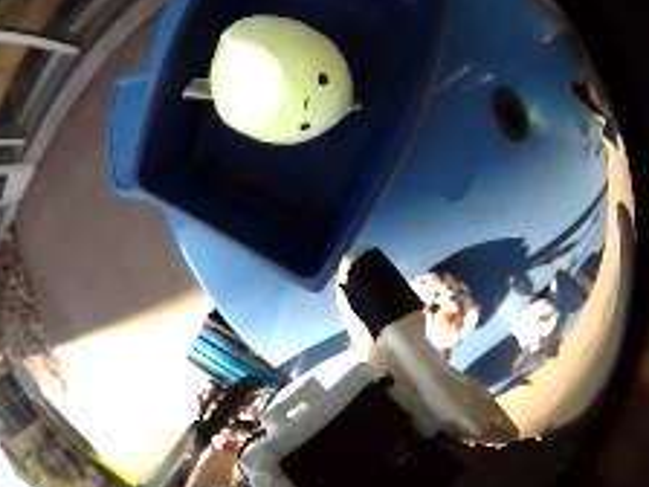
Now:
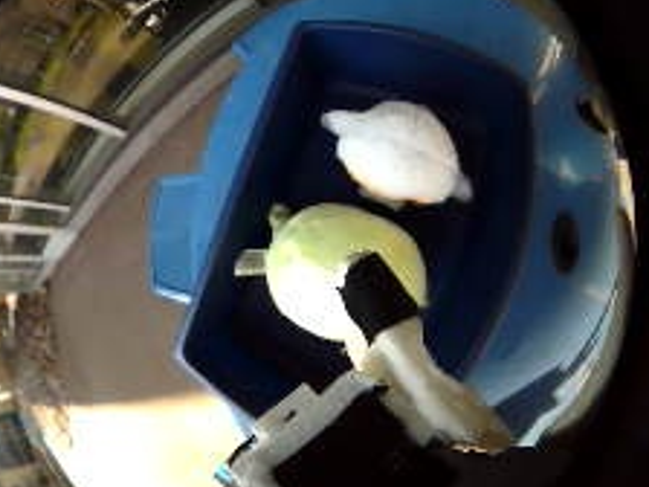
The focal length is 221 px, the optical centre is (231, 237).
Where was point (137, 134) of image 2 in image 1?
[91, 50]
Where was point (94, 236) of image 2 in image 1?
[51, 167]
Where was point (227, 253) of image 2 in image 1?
[175, 77]
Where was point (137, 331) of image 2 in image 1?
[106, 252]
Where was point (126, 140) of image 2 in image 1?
[79, 57]
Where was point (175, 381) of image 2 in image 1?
[149, 292]
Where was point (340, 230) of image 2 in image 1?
[262, 25]
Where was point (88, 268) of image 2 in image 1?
[50, 199]
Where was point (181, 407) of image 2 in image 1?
[156, 319]
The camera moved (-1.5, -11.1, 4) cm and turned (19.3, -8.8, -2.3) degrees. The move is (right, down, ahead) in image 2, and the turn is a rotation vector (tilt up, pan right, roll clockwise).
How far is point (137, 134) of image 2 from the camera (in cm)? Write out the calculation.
Match in image 1: (91, 50)
Lens distortion: too large to triangulate
Depth ≈ 137.8 cm
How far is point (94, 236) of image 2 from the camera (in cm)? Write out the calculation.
Match in image 1: (51, 167)
Lens distortion: too large to triangulate
Depth ≈ 203.1 cm
